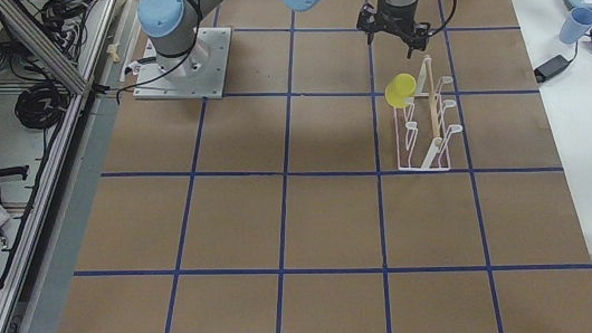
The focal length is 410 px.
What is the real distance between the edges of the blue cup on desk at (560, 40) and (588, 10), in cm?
12.1
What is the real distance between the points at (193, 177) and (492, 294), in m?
0.762
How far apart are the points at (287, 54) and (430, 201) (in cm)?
59.5
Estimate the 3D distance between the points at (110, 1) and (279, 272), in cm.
196.4
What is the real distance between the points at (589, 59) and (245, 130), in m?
1.112
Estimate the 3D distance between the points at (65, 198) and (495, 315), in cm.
183.9
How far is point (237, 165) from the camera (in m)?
1.076
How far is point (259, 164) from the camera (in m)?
1.076
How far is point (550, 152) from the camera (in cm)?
108.8
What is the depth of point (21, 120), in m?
1.866
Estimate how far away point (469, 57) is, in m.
1.243
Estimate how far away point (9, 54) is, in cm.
203.4
